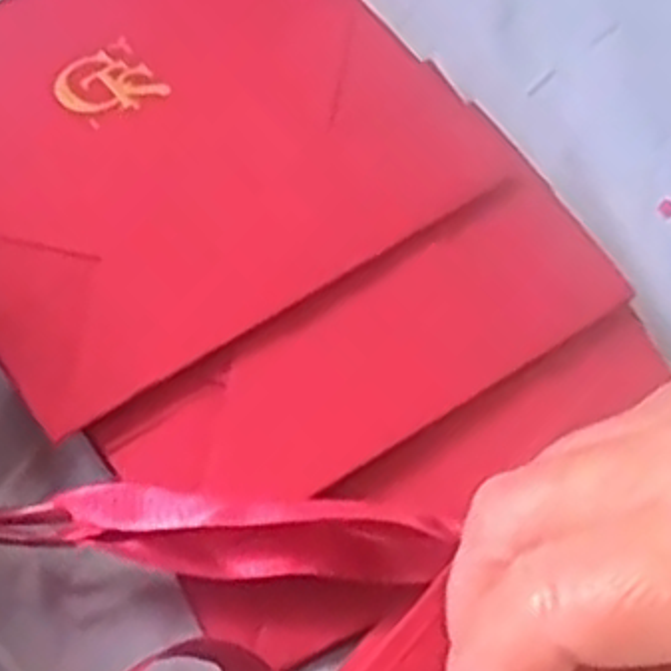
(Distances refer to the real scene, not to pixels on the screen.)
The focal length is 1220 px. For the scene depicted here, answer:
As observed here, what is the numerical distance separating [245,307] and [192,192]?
34 mm

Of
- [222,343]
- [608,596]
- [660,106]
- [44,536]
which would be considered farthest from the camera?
[660,106]

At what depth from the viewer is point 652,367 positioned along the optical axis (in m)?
0.324

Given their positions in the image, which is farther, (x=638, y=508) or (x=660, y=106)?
(x=660, y=106)

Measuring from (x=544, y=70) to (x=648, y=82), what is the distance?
32 millimetres

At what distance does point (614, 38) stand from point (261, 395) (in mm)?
185

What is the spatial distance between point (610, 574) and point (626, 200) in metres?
0.192

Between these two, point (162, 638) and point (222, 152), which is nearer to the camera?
point (162, 638)

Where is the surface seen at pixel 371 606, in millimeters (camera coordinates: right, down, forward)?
(9, 65, 288)

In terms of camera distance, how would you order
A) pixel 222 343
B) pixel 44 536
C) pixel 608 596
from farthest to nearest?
1. pixel 222 343
2. pixel 44 536
3. pixel 608 596

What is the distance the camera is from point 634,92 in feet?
1.290

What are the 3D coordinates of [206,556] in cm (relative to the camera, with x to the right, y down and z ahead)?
(-2.9, 5.0, 27.0)

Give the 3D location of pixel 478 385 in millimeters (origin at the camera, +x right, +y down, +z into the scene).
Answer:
(36, 13, 306)

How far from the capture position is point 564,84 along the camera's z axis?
392mm

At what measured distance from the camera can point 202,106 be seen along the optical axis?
33.4cm

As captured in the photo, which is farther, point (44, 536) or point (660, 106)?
point (660, 106)

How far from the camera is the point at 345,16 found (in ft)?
1.164

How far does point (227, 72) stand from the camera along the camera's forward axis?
342mm

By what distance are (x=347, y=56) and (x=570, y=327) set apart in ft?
0.315

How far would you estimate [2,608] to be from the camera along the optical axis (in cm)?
28.3

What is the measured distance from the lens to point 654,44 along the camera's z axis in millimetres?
403

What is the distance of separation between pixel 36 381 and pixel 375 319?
0.085 meters

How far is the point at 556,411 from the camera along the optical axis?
0.310 metres
